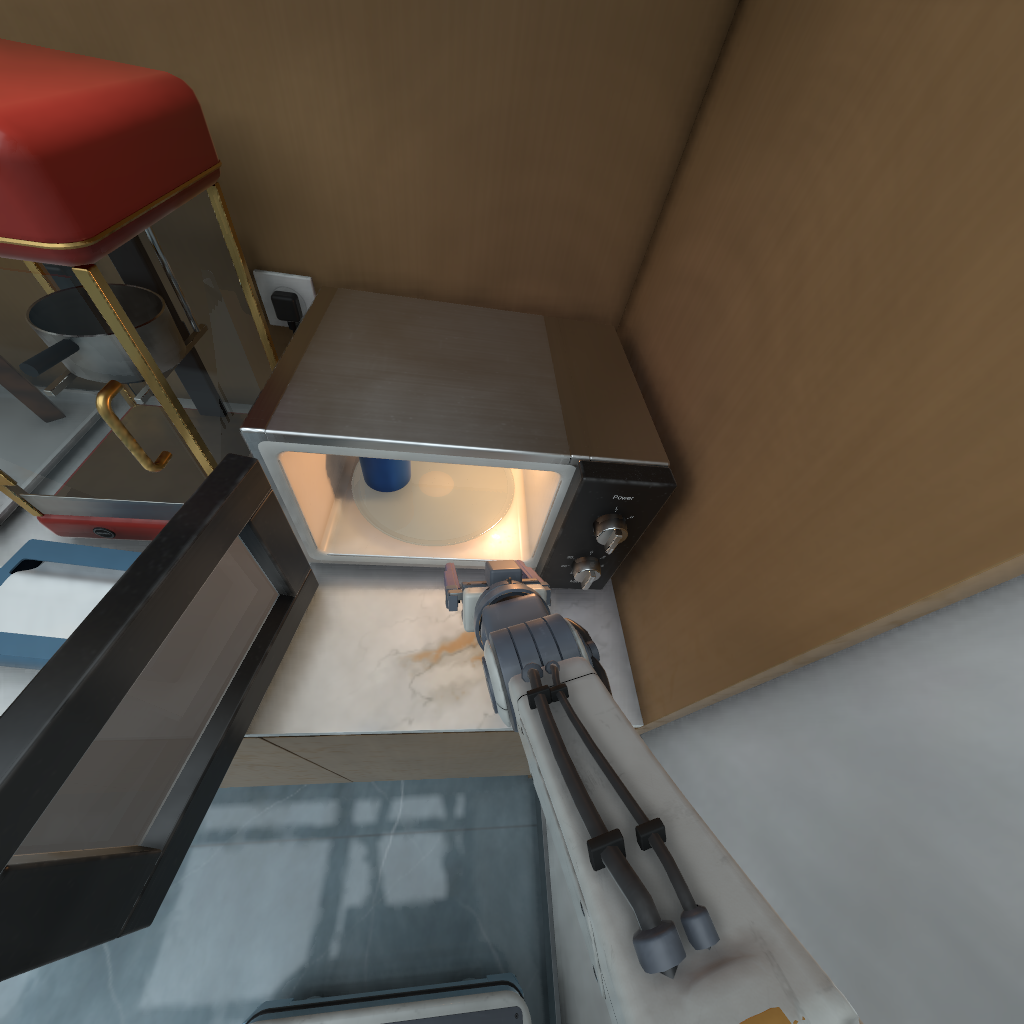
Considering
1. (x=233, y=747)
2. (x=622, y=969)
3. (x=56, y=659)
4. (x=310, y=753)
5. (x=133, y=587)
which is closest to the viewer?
(x=622, y=969)

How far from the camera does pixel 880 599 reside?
24.9 centimetres

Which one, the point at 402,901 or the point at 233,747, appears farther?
the point at 402,901

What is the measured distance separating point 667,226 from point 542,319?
0.676ft

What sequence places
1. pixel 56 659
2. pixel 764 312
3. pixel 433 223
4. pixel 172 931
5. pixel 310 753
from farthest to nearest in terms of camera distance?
pixel 172 931 → pixel 310 753 → pixel 433 223 → pixel 764 312 → pixel 56 659

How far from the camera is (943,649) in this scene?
0.240 meters

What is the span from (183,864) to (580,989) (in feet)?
3.179

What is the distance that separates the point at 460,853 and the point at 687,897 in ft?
4.147

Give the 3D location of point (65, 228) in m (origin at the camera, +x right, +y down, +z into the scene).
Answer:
(-0.311, -0.197, 0.273)

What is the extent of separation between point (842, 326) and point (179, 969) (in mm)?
1619

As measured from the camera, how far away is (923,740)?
0.247 meters

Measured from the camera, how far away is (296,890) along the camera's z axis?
3.187 ft

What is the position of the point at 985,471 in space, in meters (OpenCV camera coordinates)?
(0.245, -0.021, 0.203)

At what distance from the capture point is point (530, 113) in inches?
18.83

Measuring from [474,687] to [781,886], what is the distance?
35.1 centimetres

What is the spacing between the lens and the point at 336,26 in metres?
0.420

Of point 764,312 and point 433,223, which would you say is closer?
point 764,312

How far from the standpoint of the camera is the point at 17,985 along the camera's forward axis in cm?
82.5

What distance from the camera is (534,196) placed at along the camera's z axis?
54.3 cm

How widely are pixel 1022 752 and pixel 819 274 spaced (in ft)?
1.076

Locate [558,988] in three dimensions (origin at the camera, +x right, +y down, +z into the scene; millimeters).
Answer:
(106, 1084, 892)

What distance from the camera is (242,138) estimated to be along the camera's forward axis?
0.484m

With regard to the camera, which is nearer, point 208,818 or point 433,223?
point 433,223
